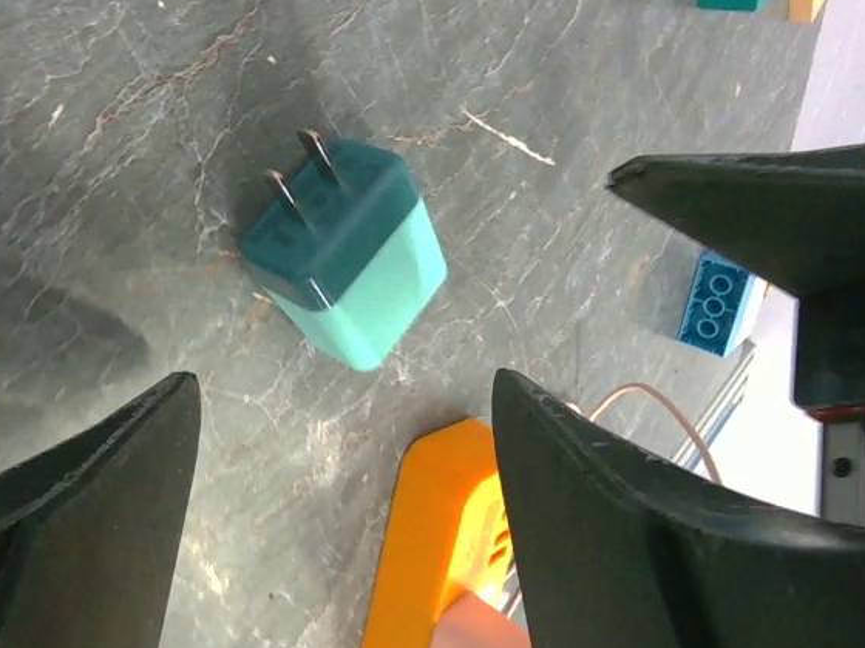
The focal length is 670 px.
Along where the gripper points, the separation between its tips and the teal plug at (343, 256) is 2.2 cm.
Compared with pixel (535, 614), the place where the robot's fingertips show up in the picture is higher.
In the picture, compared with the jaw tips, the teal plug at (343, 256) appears higher.
